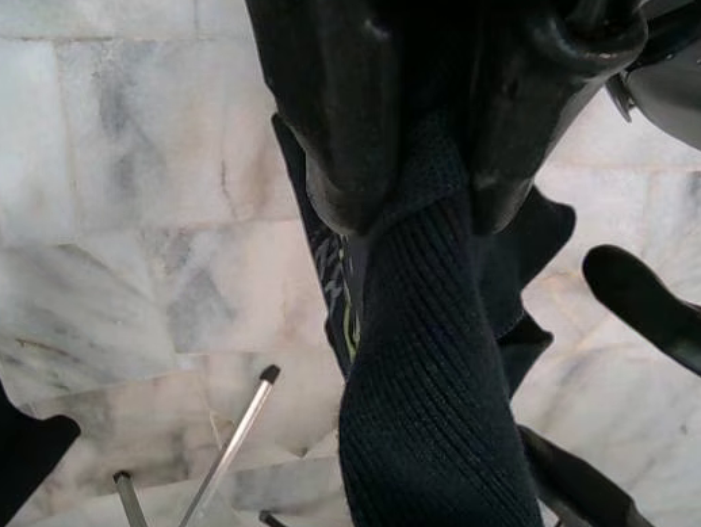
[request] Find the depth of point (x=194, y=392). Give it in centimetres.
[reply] 105.8 cm.
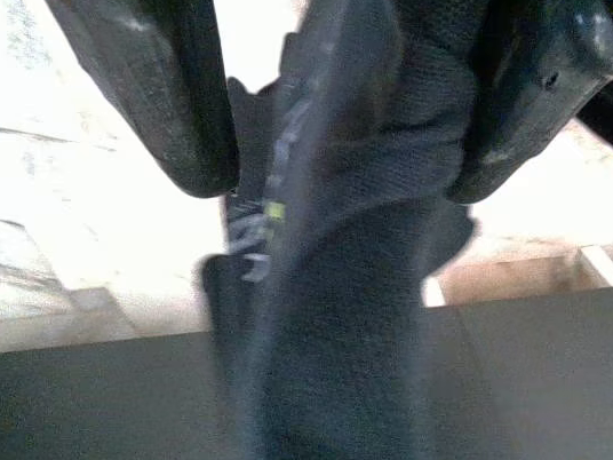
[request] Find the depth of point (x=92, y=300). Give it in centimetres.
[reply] 107.8 cm.
